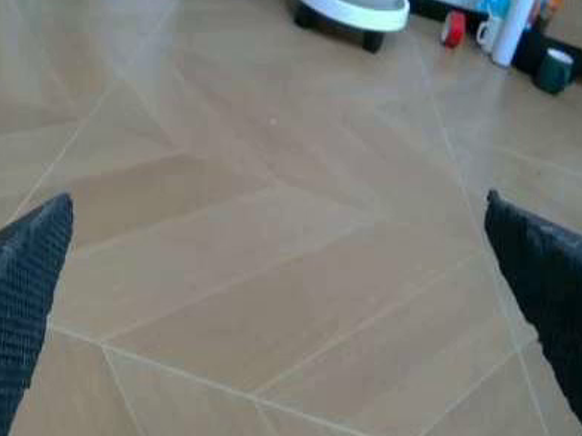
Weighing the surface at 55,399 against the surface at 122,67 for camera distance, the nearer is the surface at 55,399.
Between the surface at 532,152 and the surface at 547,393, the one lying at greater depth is the surface at 532,152.
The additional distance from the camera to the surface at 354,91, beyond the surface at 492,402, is 0.613m.
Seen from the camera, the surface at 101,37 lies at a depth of 1.210m.
